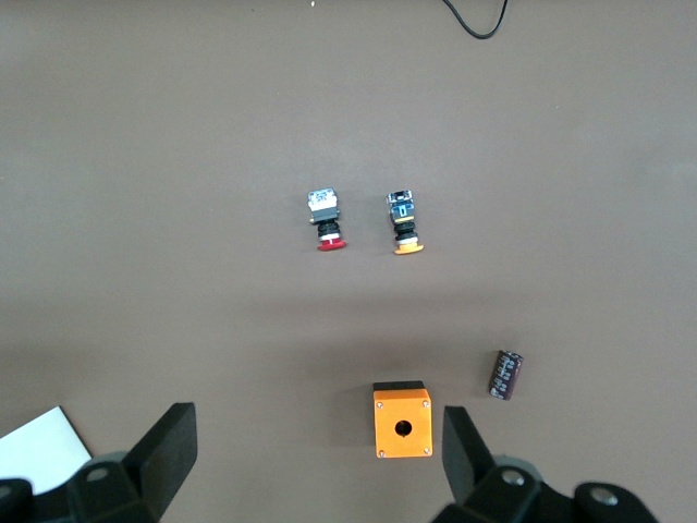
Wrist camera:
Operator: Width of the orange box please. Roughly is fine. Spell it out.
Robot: seven centimetres
